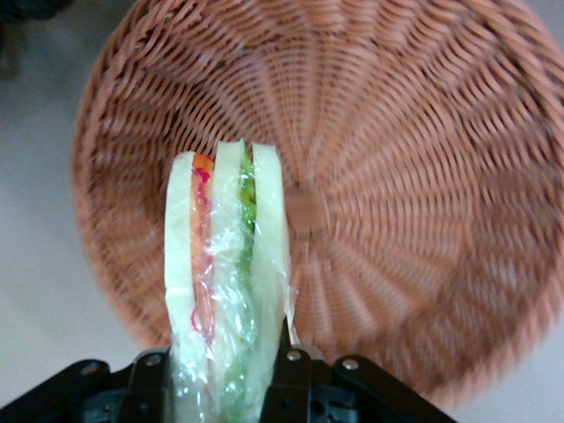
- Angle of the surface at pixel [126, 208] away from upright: 34 deg
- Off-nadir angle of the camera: 20 deg
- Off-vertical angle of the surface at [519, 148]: 31 deg
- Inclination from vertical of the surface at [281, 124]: 89 deg
